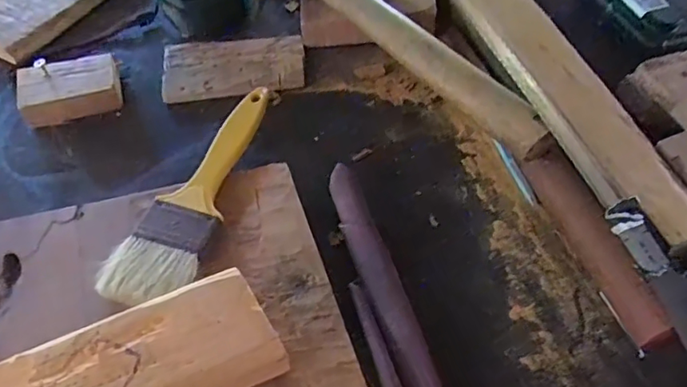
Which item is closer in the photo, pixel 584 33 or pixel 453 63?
pixel 453 63

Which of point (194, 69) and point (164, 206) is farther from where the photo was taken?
point (194, 69)

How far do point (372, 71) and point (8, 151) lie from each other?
0.281 meters

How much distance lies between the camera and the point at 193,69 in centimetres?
43.9

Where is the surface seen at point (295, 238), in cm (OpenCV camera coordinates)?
(-2.8, 2.7, 33.2)

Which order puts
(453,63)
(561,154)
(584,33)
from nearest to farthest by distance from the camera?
(561,154) < (453,63) < (584,33)

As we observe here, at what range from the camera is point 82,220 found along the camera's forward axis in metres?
0.342

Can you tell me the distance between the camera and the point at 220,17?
468mm

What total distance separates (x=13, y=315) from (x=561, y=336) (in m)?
0.312

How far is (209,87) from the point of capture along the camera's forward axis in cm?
42.5

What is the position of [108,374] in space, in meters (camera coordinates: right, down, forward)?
(-0.105, 0.081, 0.248)

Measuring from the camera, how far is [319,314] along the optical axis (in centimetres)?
30.4

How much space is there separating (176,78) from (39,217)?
14.9 cm

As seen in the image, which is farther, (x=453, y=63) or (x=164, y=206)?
(x=453, y=63)

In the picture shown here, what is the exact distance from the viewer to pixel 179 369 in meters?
0.250

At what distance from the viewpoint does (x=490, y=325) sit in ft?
1.076

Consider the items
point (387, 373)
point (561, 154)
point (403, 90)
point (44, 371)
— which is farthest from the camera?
point (403, 90)

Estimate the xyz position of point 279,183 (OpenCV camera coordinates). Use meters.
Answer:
(-0.041, -0.006, 0.355)

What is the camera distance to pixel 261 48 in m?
0.453

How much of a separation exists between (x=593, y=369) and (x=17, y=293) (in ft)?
1.078

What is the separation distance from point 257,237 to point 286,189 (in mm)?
37

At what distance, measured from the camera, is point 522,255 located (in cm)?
35.0

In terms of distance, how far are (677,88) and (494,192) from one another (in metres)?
0.144
